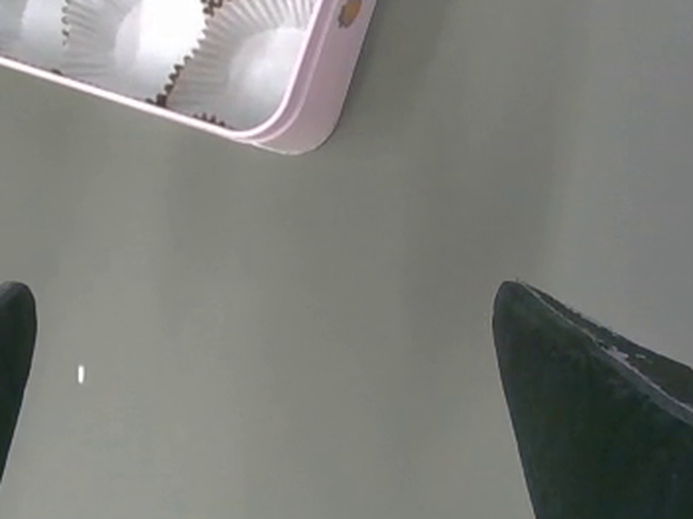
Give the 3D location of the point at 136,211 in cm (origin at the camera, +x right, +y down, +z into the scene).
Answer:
(-9.7, -2.2, 35.1)

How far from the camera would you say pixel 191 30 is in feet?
1.04

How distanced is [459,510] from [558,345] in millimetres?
211

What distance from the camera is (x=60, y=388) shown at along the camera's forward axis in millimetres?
365

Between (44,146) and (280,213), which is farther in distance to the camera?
(44,146)

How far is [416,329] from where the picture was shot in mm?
316

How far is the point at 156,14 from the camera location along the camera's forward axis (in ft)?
1.09

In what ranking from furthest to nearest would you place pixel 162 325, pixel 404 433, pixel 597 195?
pixel 162 325 → pixel 404 433 → pixel 597 195

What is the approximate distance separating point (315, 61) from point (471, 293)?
109 millimetres

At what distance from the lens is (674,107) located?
287 millimetres

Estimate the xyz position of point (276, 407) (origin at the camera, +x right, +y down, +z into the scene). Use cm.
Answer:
(-3.0, 6.3, 33.4)

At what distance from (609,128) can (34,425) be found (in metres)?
0.29

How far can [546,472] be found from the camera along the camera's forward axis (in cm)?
12.7

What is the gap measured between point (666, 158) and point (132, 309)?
0.762 feet

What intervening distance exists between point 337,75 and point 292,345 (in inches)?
4.50

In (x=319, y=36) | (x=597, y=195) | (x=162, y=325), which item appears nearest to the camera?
(x=319, y=36)

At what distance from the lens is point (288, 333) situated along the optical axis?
13.03 inches

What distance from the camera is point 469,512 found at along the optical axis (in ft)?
1.02

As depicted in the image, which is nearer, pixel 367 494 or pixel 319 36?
pixel 319 36

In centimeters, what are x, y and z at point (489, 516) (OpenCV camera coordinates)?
(5.4, 9.8, 31.0)

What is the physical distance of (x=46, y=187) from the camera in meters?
0.36

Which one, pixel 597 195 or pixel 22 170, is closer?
pixel 597 195

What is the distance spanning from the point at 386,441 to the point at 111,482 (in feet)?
0.44
